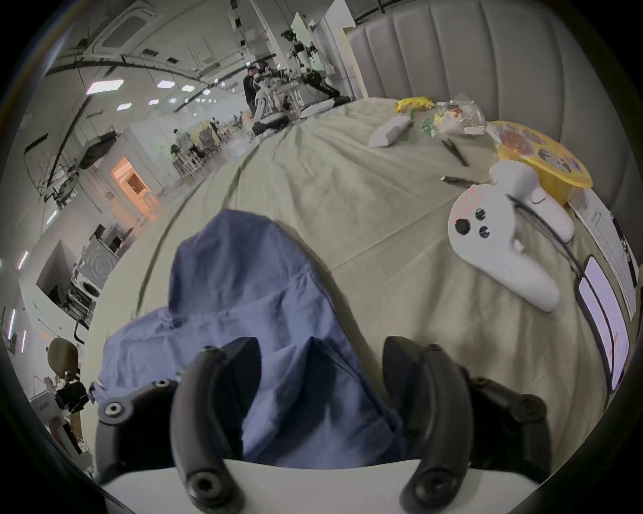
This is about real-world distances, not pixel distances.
1. Pixel <464, 359> to pixel <316, 135>, how far? No need to be exact.
about 57 centimetres
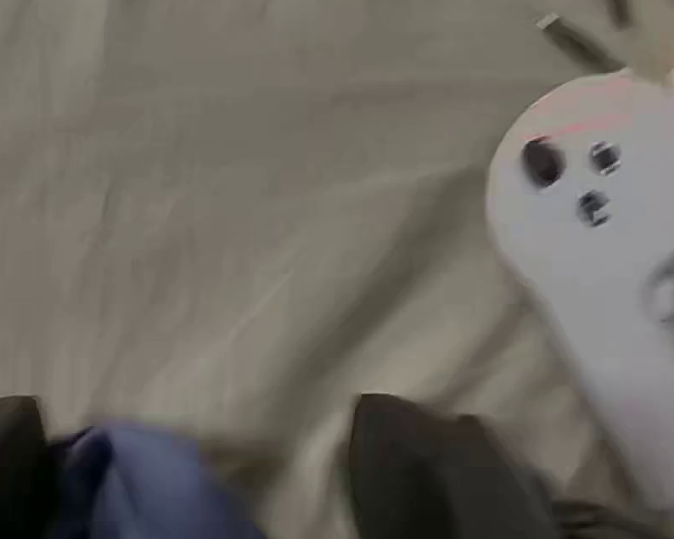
2. Pixel <453, 368> to pixel <176, 7>, how far? No need to be exact.
about 15 centimetres
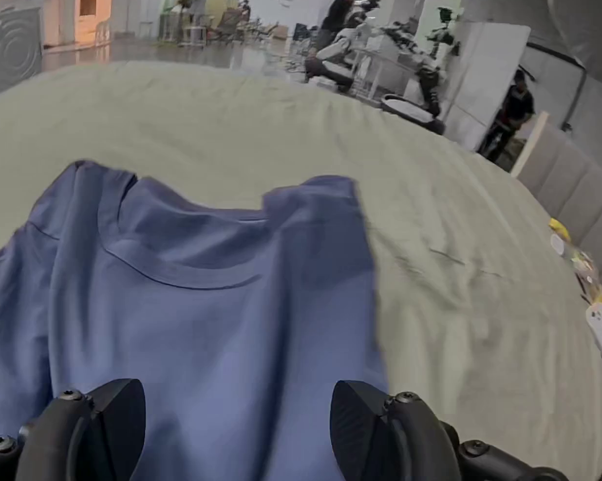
3. Pixel <414, 60> to pixel <263, 98>, how far? No need to be exact.
about 268 centimetres
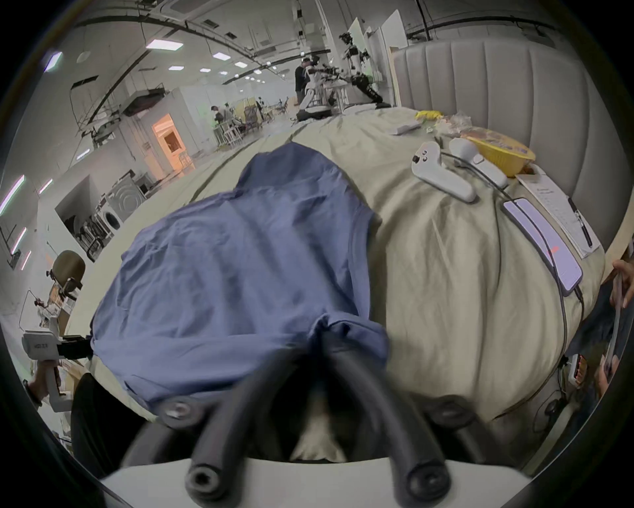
4. Pixel <346, 136> to pixel <430, 216>, how far? No need to be exact.
about 42 centimetres
